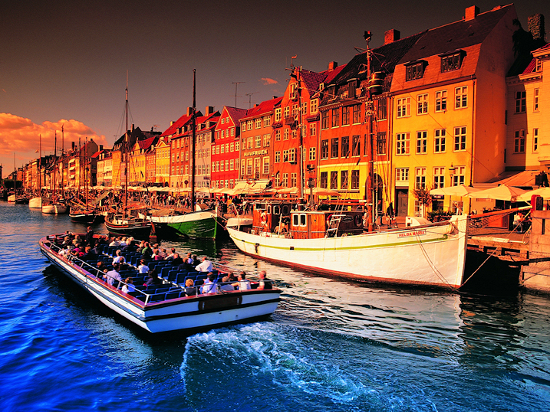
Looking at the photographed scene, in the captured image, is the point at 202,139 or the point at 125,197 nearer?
the point at 125,197

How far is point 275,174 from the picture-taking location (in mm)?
53307

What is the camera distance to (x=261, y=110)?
193 ft

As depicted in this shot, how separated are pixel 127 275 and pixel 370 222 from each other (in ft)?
42.7

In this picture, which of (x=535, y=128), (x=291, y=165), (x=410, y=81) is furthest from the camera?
(x=291, y=165)

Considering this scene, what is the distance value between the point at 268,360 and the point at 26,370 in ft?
22.2

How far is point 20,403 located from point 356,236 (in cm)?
1622

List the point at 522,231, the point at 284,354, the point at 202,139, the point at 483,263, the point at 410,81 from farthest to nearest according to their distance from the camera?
1. the point at 202,139
2. the point at 410,81
3. the point at 522,231
4. the point at 483,263
5. the point at 284,354

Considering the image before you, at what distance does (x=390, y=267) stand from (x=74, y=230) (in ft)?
143

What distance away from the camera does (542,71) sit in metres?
27.8

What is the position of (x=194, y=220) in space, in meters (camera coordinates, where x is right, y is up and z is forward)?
(-8.15, -1.46, 40.42)

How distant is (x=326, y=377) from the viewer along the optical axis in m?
10.2

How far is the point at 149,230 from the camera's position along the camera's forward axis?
130 feet

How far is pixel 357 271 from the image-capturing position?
857 inches

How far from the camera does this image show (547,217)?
18.2 metres

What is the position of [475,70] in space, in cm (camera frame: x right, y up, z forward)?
(1646, 1107, 3215)

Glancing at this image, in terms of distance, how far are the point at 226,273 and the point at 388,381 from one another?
28.2 feet

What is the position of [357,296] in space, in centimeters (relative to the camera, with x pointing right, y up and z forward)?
(394, -432, 1856)

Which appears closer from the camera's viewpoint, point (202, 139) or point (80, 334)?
point (80, 334)

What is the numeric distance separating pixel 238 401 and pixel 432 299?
12.0 metres

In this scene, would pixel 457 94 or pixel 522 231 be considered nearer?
pixel 522 231

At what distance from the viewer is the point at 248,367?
10988 millimetres

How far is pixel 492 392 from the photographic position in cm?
946
